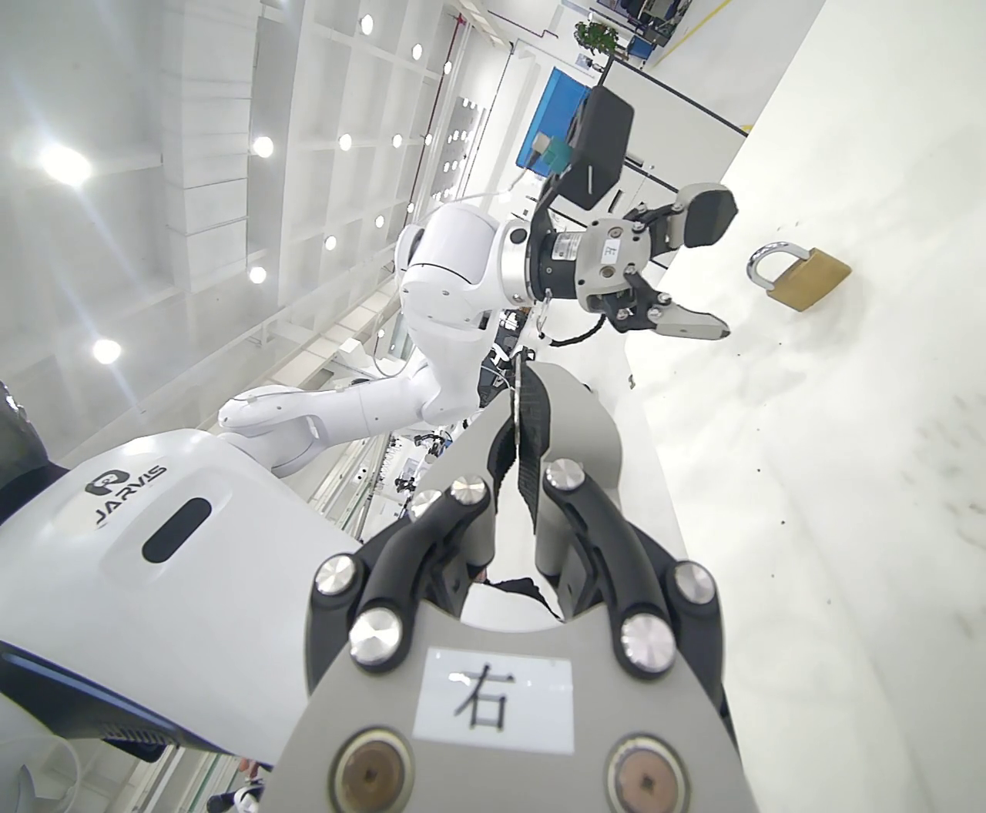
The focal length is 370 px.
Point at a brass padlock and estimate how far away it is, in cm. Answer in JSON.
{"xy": [816, 272], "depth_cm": 25.1}
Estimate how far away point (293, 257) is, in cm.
447.4
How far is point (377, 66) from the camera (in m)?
4.186
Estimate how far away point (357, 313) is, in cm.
582.9
